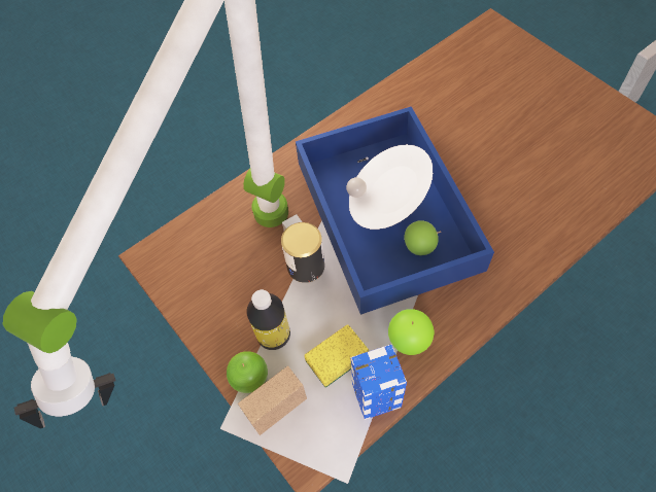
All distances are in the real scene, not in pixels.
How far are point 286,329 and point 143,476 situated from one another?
86.0cm

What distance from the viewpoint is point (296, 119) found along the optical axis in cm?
224.4

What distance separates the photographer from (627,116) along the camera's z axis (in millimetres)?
1323

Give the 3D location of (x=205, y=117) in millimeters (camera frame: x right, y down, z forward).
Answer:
(-466, -488, 2271)

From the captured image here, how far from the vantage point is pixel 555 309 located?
5.955ft

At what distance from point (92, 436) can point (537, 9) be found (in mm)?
2300

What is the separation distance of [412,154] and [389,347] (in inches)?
15.94

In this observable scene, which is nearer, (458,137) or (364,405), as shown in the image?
(364,405)

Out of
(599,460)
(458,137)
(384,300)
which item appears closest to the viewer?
(384,300)

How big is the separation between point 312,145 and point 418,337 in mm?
471

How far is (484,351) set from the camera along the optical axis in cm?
176.0

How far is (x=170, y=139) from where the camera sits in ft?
7.305

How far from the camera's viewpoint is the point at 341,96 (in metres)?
2.292

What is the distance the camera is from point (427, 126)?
1.338 meters

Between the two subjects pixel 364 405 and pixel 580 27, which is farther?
pixel 580 27

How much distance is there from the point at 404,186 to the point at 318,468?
529 mm

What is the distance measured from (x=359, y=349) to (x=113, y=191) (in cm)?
51.9

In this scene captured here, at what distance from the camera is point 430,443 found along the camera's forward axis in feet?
5.376

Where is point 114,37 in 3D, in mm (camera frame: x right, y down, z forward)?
(-899, -880, 2521)

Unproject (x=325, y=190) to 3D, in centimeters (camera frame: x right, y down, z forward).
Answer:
(-0.4, -11.6, 125.9)

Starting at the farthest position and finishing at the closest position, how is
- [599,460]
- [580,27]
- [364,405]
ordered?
[580,27] → [599,460] → [364,405]

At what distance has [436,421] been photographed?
1.667 metres

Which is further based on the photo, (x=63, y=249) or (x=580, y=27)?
(x=580, y=27)
